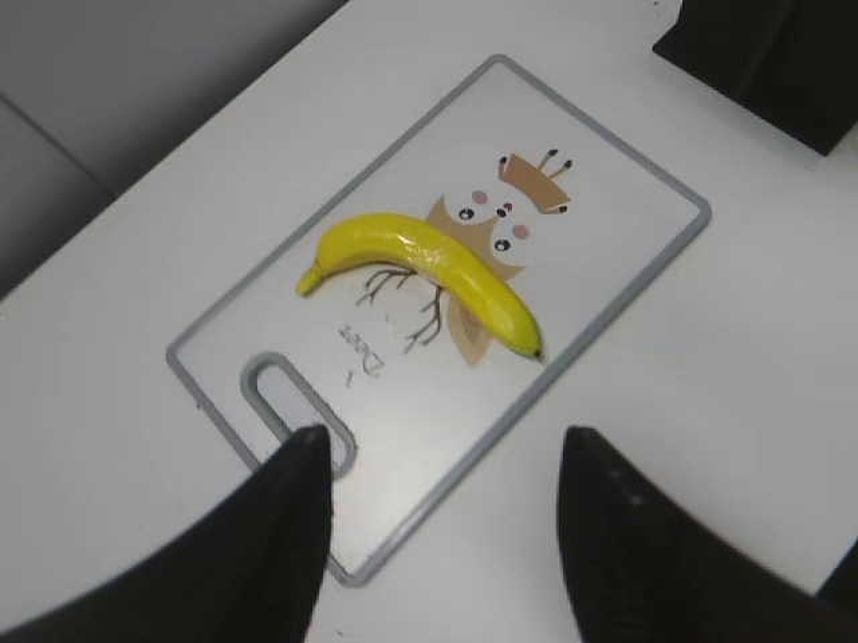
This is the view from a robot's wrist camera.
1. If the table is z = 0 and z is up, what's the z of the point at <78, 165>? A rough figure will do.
2 centimetres
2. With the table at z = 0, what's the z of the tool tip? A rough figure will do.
33 centimetres
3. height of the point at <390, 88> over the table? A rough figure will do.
0 centimetres
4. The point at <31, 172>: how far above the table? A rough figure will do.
4 centimetres
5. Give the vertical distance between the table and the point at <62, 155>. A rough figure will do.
4 centimetres
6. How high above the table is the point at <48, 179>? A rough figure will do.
3 centimetres
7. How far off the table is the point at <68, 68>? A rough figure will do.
10 centimetres
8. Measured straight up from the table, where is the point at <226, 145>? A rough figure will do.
0 centimetres
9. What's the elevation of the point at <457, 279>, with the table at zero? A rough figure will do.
3 centimetres
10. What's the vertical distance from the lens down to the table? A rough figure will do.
45 centimetres
